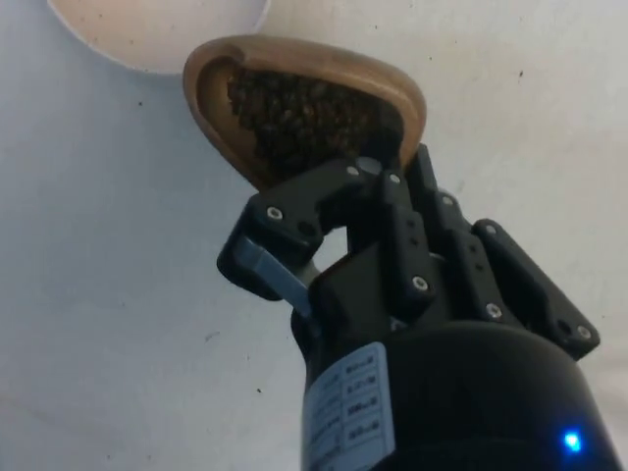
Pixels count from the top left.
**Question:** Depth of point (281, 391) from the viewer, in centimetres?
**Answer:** 56.9 cm, roughly.

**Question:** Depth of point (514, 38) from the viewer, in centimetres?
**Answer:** 36.4 cm, roughly.

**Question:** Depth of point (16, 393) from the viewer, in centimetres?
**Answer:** 58.9 cm, roughly.

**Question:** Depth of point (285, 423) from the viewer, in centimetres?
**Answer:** 59.9 cm, roughly.

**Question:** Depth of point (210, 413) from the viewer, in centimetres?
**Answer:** 59.4 cm, roughly.

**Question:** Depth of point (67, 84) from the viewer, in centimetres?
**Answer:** 39.2 cm, roughly.

